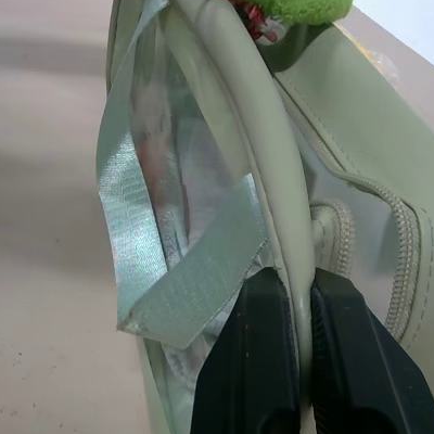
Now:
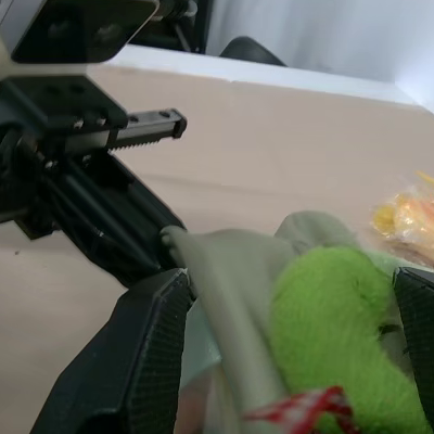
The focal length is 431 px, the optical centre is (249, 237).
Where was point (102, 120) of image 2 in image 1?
out of view
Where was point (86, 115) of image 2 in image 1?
out of view
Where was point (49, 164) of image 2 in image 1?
out of view
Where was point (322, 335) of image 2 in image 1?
out of view
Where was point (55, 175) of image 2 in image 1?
out of view
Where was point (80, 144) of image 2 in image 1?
out of view
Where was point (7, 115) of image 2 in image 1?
out of view
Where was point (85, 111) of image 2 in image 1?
out of view
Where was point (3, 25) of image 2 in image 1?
out of view
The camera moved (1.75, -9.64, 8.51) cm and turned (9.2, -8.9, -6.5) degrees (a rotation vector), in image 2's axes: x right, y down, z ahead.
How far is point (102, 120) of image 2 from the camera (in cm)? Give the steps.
In image 1: out of view, so can't triangulate
Depth by eye ~ 15.5 cm
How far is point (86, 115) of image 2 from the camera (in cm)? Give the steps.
In image 1: out of view, so can't triangulate
Depth by eye ~ 15.2 cm
